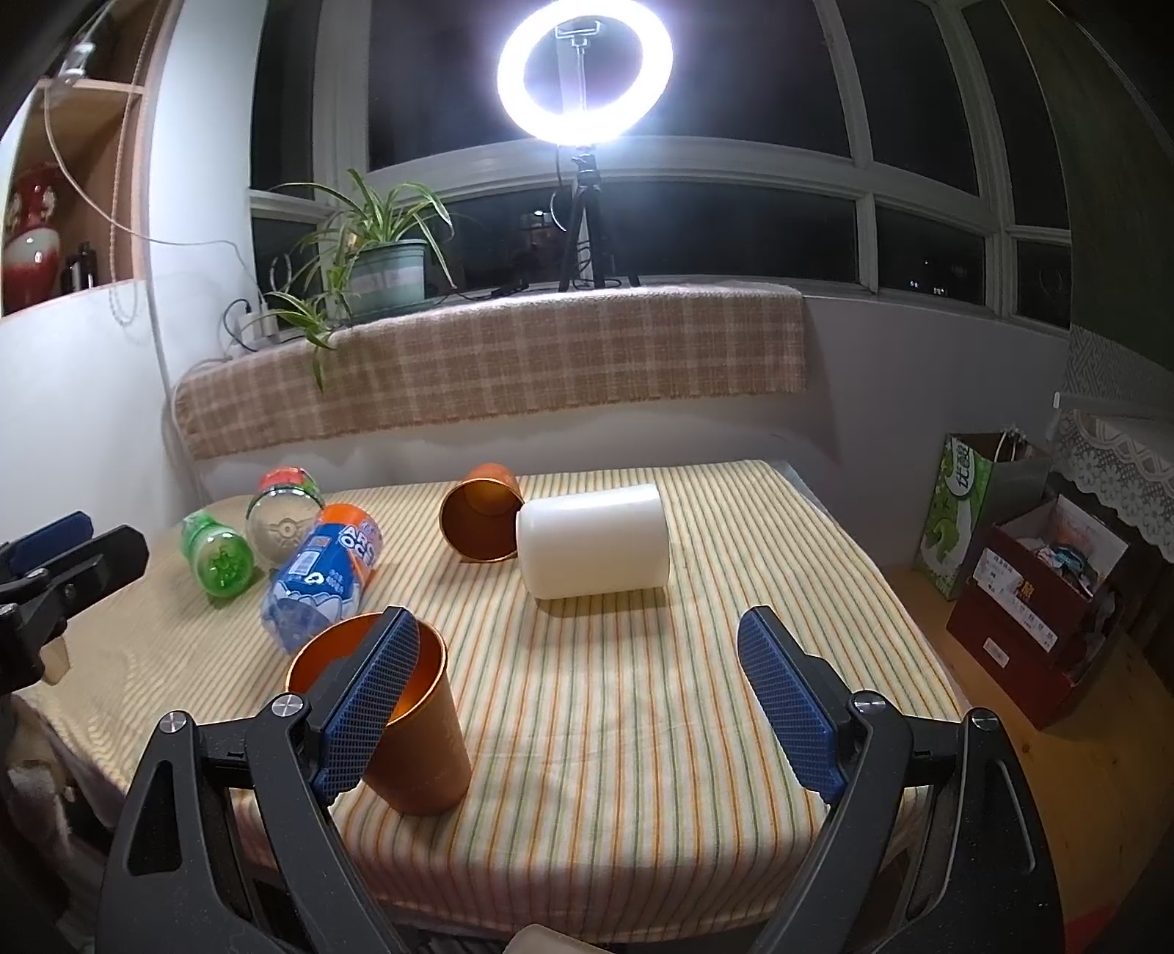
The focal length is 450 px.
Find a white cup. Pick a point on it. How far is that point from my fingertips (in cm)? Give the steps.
Where the fingertips would meet: pixel (581, 612), depth ≈ 12.9 cm
White cup: pixel (605, 541), depth ≈ 27.8 cm
Forward = object depth − fingertip depth = 27.8 − 12.9 = 14.9 cm
Right of the fingertips ≈ 1.6 cm
Down from the fingertips ≈ -0.3 cm
Distance = √(forward² + right² + down²) = √(14.9² + 1.6² + (-0.3)²) = 15.0 cm
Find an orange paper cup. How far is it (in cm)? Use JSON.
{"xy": [417, 770], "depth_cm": 14.6}
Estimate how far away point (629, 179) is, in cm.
101.5
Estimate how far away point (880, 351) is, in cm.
47.5
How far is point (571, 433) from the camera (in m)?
0.532
